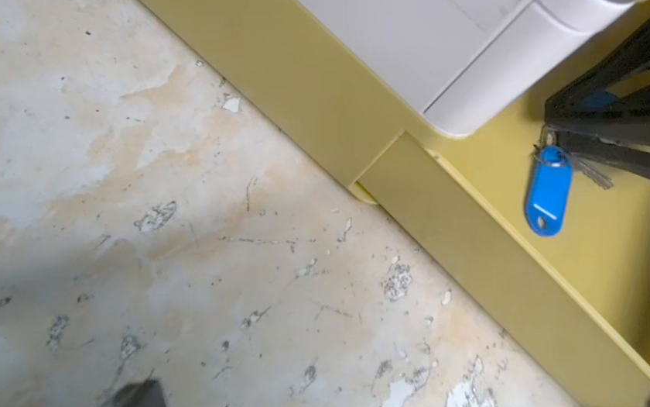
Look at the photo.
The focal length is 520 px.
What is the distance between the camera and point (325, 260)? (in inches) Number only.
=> 8.8
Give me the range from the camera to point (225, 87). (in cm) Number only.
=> 23.0
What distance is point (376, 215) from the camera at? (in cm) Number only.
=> 23.4
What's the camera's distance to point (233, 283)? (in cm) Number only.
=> 21.1
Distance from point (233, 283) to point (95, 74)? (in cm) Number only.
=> 9.3
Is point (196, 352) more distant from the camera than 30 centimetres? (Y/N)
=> N
